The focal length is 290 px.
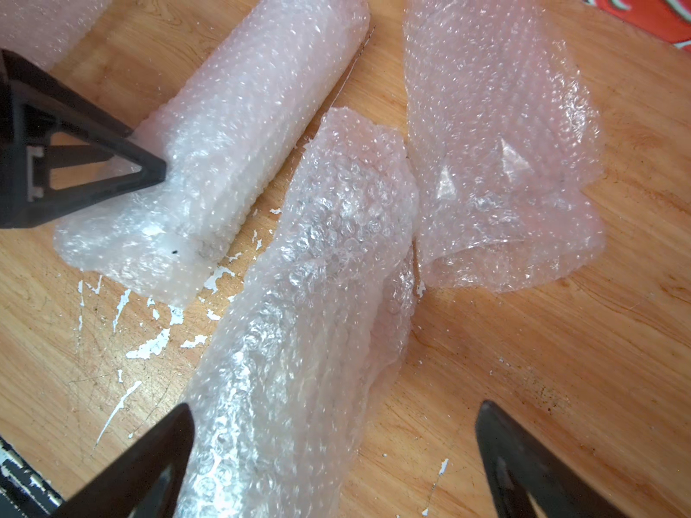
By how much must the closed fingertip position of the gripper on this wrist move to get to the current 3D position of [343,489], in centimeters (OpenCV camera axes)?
(0.0, 12.0, 13.5)

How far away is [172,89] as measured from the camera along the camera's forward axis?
31.2cm

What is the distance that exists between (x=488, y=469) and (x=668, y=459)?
0.292 metres

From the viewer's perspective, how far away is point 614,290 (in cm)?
28.7

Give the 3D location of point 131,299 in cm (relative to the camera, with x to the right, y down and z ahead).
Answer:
(-19.2, 3.4, 25.5)

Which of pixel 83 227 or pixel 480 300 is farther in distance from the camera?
pixel 480 300

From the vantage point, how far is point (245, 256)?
0.888 feet

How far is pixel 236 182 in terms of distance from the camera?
235mm

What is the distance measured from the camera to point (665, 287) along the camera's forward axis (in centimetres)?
29.1

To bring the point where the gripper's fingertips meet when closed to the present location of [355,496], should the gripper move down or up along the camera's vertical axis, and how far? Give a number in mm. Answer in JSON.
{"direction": "down", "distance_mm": 124}

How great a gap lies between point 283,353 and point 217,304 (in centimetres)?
13.1

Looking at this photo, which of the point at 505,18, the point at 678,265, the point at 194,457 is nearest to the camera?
the point at 194,457

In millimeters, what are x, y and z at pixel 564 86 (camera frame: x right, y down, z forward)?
(159, -116, 213)

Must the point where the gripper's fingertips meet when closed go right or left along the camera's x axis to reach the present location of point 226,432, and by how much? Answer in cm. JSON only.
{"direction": "left", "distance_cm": 5.5}

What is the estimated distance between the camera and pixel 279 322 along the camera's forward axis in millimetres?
159

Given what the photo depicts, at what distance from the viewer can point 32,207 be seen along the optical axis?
15.9cm

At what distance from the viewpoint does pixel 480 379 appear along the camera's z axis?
25.8 centimetres

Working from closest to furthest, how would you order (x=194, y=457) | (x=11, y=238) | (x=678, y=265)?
(x=194, y=457), (x=11, y=238), (x=678, y=265)

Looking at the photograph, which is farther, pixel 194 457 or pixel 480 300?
pixel 480 300

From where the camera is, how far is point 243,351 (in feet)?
0.496

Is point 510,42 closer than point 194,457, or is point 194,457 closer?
point 194,457

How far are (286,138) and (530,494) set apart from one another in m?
0.262

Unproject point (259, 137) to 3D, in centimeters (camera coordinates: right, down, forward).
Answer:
(-7.2, -9.4, 23.8)

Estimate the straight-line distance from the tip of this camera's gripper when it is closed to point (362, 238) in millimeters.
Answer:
105

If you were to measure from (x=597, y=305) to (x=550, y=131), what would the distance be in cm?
17.8

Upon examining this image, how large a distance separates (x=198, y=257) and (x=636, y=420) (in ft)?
1.296

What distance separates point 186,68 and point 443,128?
29.3 centimetres
